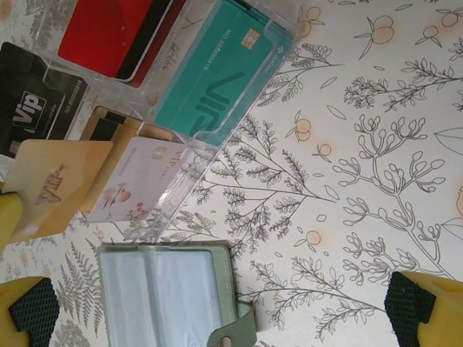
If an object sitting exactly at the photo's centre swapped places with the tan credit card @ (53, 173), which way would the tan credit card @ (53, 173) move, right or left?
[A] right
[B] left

[A] right

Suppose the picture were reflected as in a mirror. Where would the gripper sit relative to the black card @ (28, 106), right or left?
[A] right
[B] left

[B] left

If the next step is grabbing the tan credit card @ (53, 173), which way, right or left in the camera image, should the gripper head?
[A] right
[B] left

[B] left

